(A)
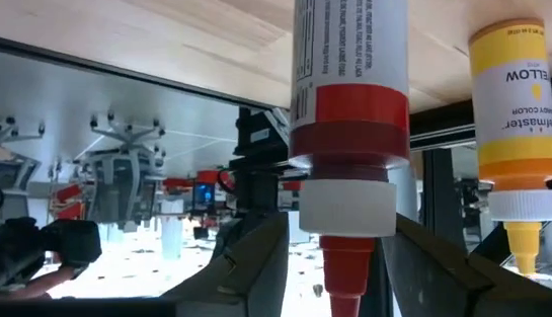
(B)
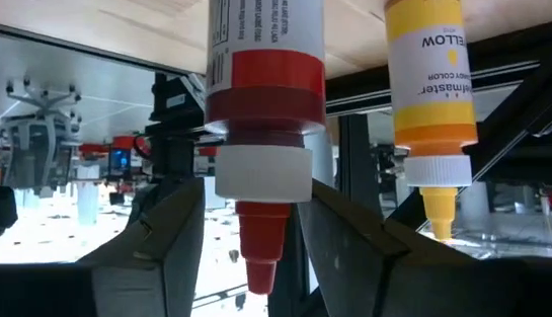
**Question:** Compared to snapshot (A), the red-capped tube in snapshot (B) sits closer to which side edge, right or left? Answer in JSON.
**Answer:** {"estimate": "left"}

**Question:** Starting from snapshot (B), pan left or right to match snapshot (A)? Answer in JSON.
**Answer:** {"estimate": "left"}

